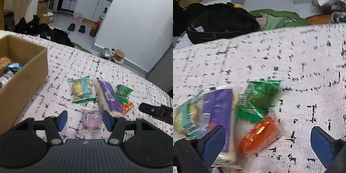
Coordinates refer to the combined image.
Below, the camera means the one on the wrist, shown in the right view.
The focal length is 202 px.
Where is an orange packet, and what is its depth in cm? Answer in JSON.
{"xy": [259, 137], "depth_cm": 20.8}
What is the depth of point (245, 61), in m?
0.32
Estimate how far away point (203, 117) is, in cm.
23.7
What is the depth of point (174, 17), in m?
1.32
